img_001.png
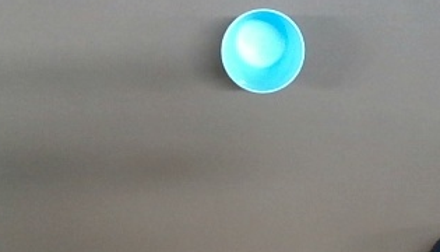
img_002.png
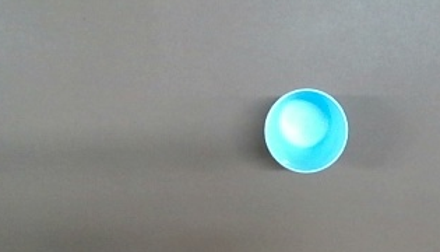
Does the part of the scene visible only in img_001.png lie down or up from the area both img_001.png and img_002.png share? down
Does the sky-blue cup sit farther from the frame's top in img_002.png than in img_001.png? yes
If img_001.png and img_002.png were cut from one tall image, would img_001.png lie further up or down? down
